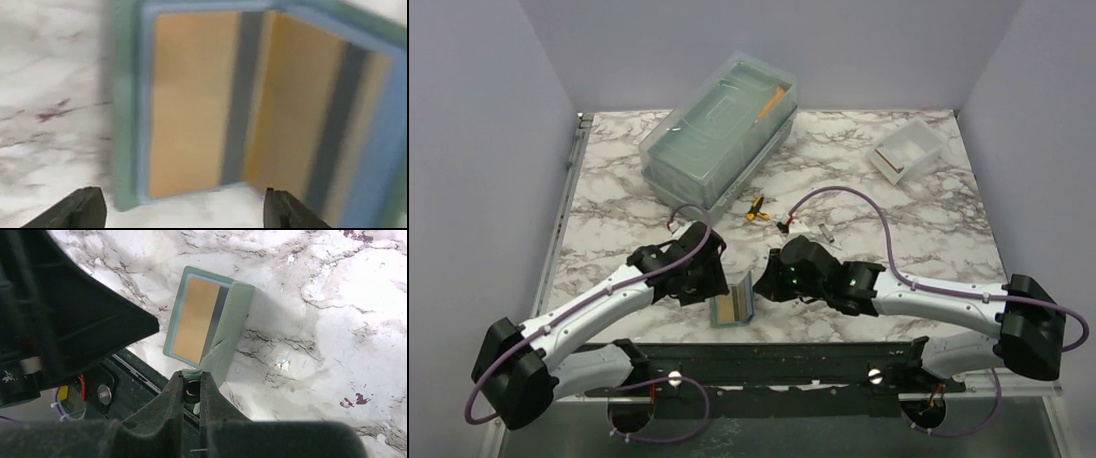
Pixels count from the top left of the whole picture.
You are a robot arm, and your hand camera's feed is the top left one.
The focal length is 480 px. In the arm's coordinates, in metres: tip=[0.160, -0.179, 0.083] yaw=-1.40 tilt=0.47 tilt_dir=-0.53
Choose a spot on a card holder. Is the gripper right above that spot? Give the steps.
Card holder: pixel (125, 86)
Where the gripper would land: (140, 112)
Gap right in the image ≈ -0.004 m
Gap up in the image ≈ 0.010 m
Image right, in the arm's axes = (cos(yaw), sin(yaw)) = (cos(-1.40), sin(-1.40)) = (0.170, -0.985)
Image up, in the arm's axes = (-sin(yaw), cos(yaw)) = (0.985, 0.170)
Move = gap right × image right + gap up × image up = -0.004 × (0.170, -0.985) + 0.010 × (0.985, 0.170) = (0.009, 0.006) m
Target = tip + move = (0.160, -0.179) + (0.009, 0.006) = (0.169, -0.173) m
Length of the move = √(0.009² + 0.006²) = 0.011 m
Lined up (within 0.02 m)? 0.011 < 0.02, so yes
